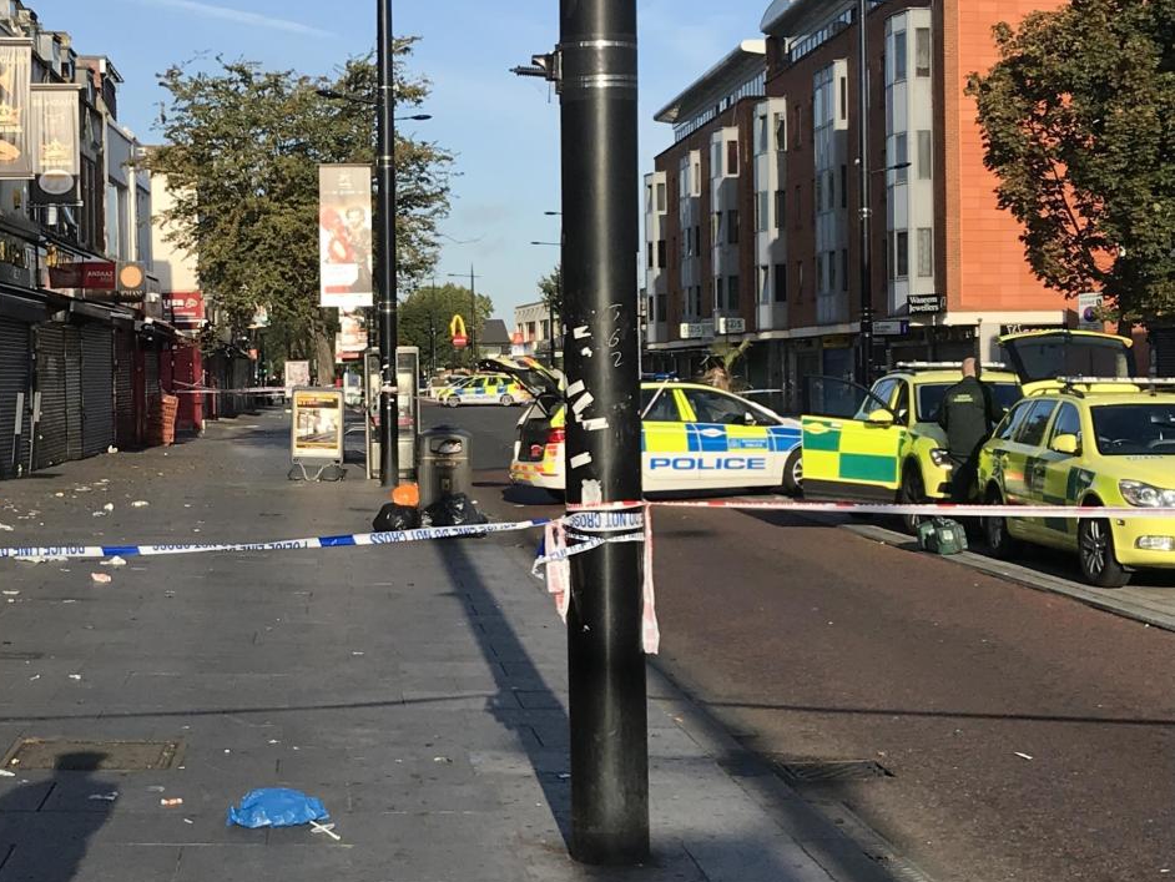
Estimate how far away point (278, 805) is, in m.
6.242
